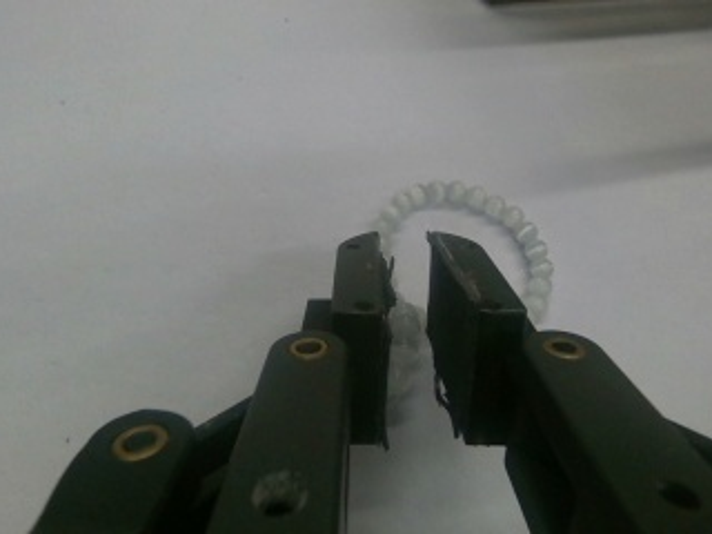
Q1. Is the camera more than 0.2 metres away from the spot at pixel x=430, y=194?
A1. No

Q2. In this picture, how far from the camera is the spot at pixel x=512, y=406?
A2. Its depth is about 7.6 centimetres.

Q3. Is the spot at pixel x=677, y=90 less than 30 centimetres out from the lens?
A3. Yes

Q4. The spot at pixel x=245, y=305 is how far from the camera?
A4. About 11.6 centimetres.

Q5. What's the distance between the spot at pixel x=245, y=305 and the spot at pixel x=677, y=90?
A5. Approximately 18.2 centimetres.

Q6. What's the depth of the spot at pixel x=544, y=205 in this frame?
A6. It's roughly 14.4 centimetres from the lens.

